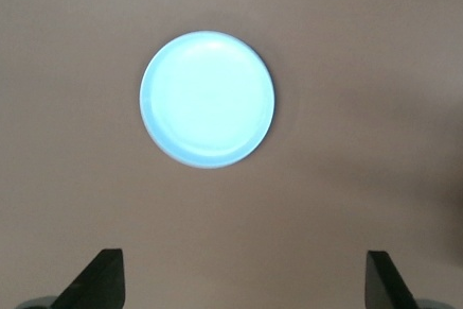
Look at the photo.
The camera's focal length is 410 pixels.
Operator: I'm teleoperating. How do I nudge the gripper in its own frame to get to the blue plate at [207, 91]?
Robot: 78 mm to the left / 63 mm up / 414 mm forward
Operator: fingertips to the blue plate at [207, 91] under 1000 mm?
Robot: yes
